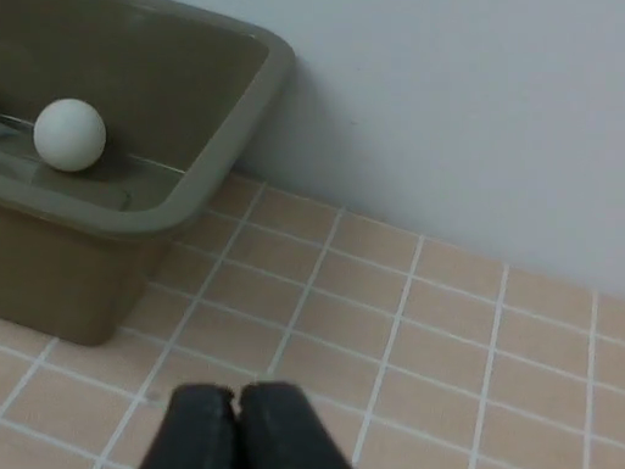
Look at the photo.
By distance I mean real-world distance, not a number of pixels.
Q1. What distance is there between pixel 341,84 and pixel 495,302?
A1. Approximately 143 mm.

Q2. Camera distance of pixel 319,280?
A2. Approximately 581 mm.

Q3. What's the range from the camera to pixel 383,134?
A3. Approximately 622 mm.

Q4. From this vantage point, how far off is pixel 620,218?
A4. Approximately 607 mm.

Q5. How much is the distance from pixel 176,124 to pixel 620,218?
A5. Approximately 246 mm.

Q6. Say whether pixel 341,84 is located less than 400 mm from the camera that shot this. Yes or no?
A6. No.

